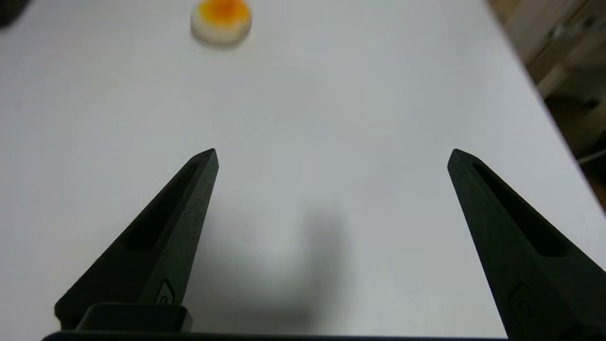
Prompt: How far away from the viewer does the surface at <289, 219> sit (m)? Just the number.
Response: 0.240

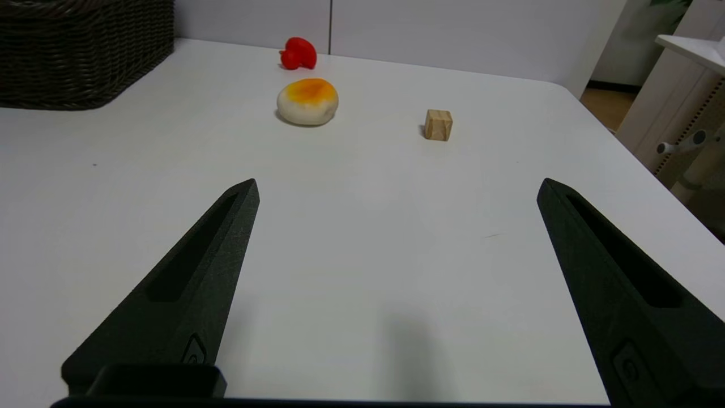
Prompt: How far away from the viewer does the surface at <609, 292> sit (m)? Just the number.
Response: 0.087

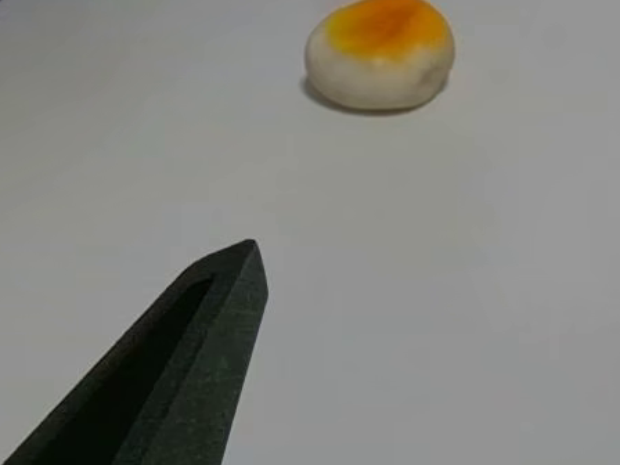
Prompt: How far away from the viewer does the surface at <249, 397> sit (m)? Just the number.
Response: 0.266

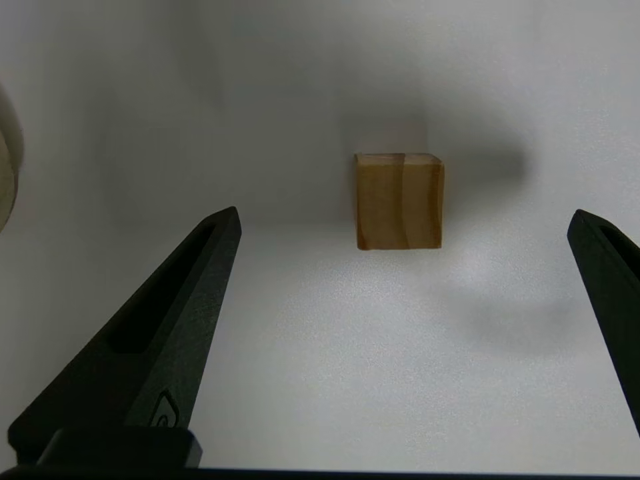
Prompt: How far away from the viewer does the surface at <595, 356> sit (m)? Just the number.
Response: 0.168

